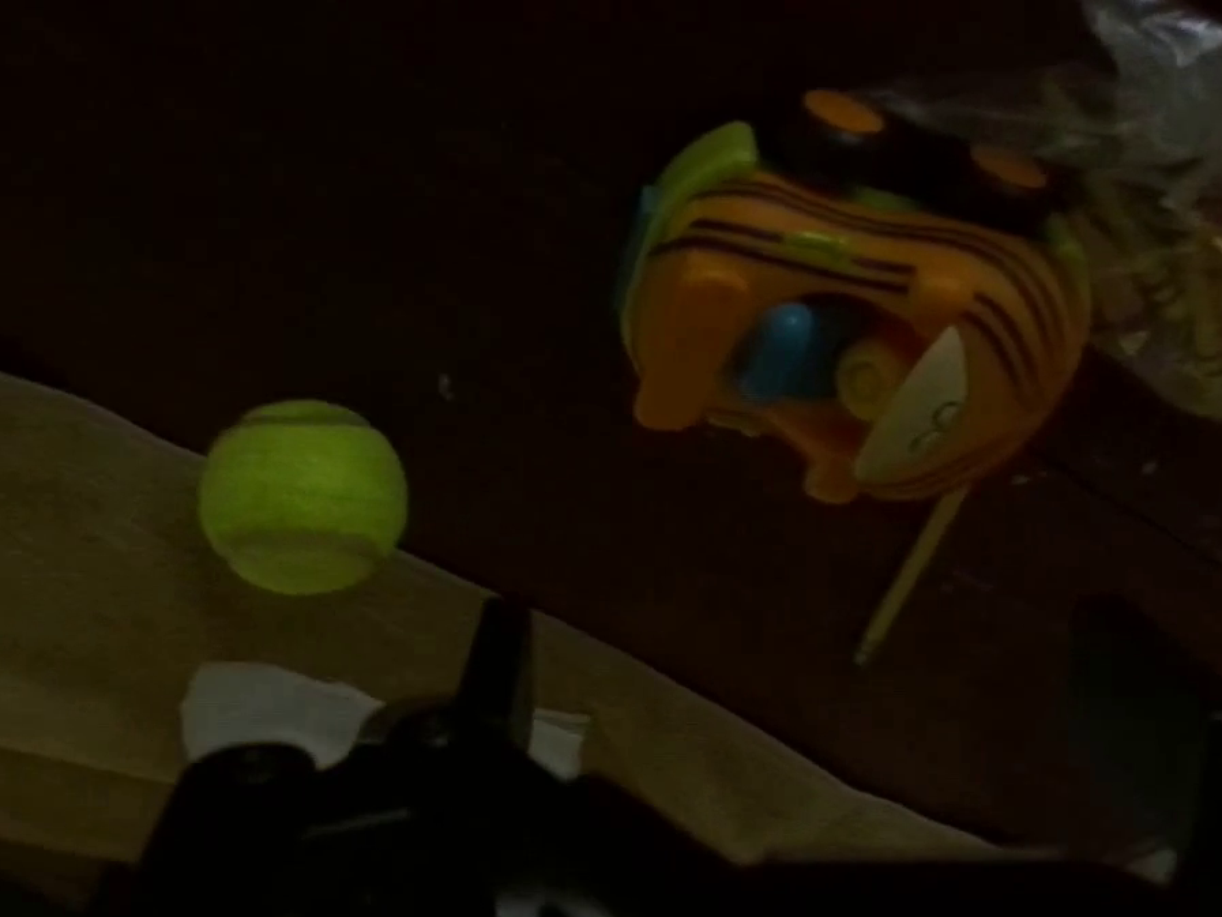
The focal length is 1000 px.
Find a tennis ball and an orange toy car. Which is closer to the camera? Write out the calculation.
Tennis ball: pixel (304, 496), depth ≈ 28.6 cm
Orange toy car: pixel (856, 237), depth ≈ 22.7 cm
Depths: 22.7 < 28.6
Closer: orange toy car
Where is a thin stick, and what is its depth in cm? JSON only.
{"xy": [910, 579], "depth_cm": 36.6}
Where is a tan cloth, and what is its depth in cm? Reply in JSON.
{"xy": [67, 478], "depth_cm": 35.8}
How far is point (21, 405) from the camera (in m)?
0.338
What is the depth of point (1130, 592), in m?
0.360
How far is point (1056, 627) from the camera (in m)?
0.376
